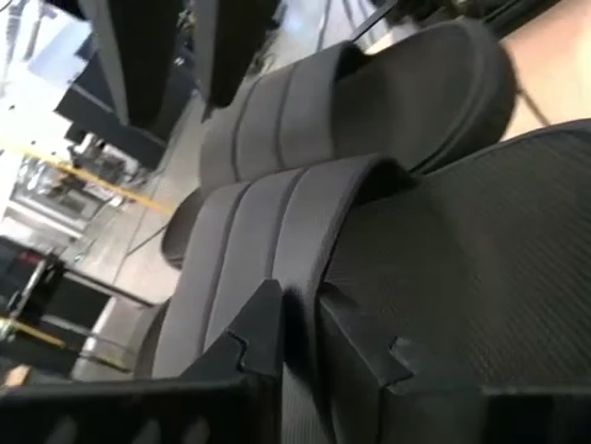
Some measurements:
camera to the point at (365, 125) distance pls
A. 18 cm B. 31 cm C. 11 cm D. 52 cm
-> A. 18 cm
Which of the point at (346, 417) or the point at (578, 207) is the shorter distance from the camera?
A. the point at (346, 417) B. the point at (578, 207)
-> A. the point at (346, 417)
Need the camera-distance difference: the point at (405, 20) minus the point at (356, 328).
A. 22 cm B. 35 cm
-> B. 35 cm
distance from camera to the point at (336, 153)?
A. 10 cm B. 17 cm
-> B. 17 cm
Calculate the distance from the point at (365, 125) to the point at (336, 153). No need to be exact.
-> 2 cm
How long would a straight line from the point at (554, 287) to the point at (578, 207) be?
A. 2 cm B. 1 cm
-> A. 2 cm
